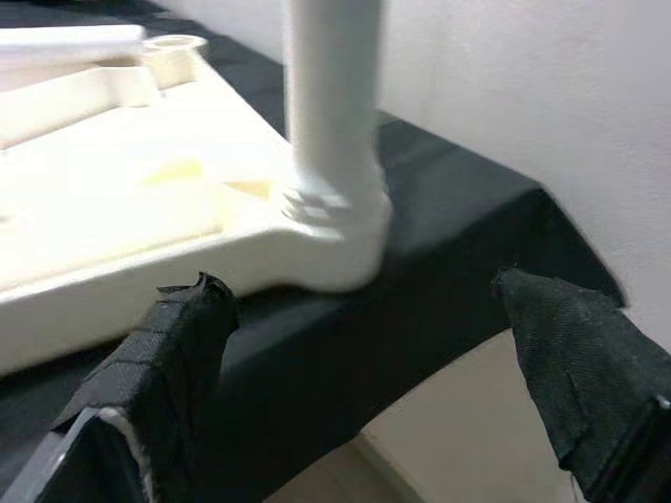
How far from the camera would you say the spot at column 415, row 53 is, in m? Roughly 0.390 m
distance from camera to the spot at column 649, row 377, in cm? Roughly 6.1 cm
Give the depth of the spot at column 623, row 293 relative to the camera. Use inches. Roughly 12.6 in
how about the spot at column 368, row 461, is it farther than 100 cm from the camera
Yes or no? No
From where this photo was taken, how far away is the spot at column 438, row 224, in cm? Roughly 27.8 cm
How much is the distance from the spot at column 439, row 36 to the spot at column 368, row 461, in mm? Roughly 762 mm
